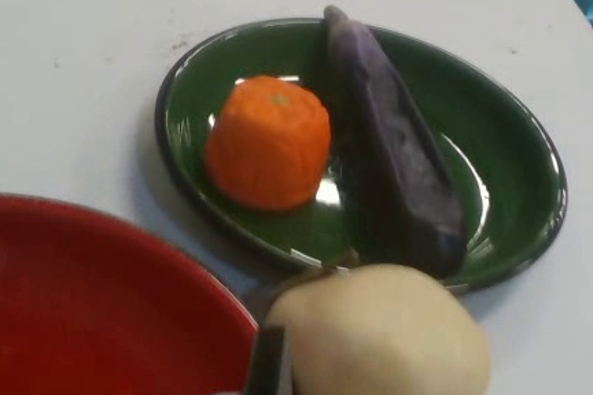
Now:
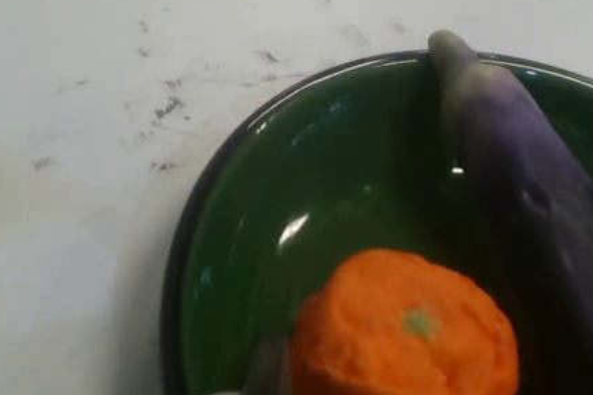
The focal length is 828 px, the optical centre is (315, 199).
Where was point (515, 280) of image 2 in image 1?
[349, 118]
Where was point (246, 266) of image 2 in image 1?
[207, 103]
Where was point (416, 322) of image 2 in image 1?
[275, 99]
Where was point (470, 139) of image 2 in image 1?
[336, 54]
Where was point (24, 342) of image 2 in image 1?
[92, 124]
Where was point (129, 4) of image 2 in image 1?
[165, 0]
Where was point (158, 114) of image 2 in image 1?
[173, 47]
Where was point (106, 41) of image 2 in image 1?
[149, 14]
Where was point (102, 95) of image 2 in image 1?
[144, 36]
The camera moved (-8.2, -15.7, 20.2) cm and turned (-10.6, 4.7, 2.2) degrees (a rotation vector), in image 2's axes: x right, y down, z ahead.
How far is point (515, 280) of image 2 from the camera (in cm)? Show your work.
Same point in image 1: (349, 118)
Lens distortion: small
With the camera's turn undone = (349, 118) rotated by (10.6, -4.7, -2.2) degrees = (275, -41)
Shift in y = -41 − 280 = -321 px
Pixels from centre = -41 − 199 = -240 px
Depth = (focal length × move down − pixels from centre × move ahead) ÷ shift = (828 × (-15.7) − (-240) × 20.2) ÷ (-321) = (-12999.6 − (-4848)) ÷ (-321) = -8151.6 ÷ (-321) = 25.4 cm
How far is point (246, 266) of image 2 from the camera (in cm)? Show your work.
Same point in image 1: (207, 103)
Lens distortion: small
With the camera's turn undone = (207, 103) rotated by (10.6, -4.7, -2.2) degrees = (124, -54)
Shift in y = -54 − 266 = -320 px
Pixels from centre = -54 − 199 = -253 px
Depth = (focal length × move down − pixels from centre × move ahead) ÷ shift = (828 × (-15.7) − (-253) × 20.2) ÷ (-320) = (-12999.6 − (-5110.6)) ÷ (-320) = -7889 ÷ (-320) = 24.7 cm
